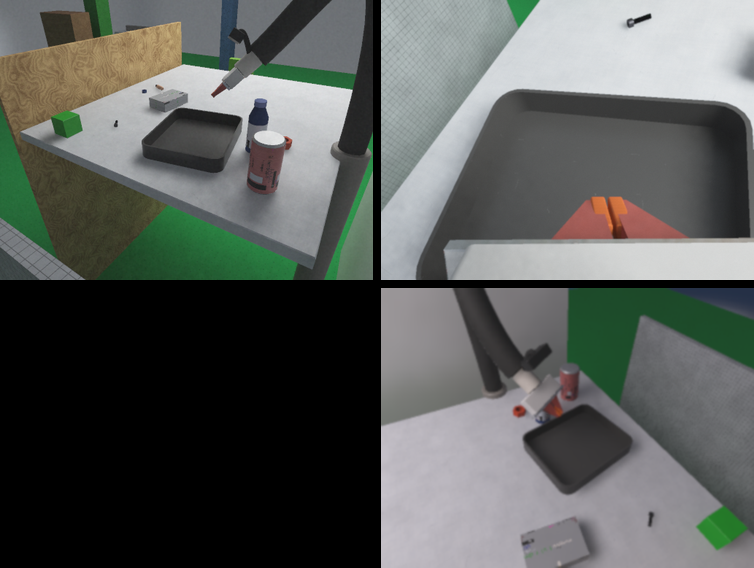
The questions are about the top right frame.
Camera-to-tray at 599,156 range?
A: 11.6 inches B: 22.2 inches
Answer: A
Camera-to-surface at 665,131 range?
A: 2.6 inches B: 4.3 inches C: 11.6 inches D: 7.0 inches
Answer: C
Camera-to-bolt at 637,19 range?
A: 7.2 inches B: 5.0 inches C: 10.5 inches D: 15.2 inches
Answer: D
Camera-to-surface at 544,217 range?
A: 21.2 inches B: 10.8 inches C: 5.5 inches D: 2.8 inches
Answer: B
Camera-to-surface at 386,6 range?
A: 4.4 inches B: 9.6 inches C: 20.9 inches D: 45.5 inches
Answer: C
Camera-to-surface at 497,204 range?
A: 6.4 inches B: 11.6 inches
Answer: B
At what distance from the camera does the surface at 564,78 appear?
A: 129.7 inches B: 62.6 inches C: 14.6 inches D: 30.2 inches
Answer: C
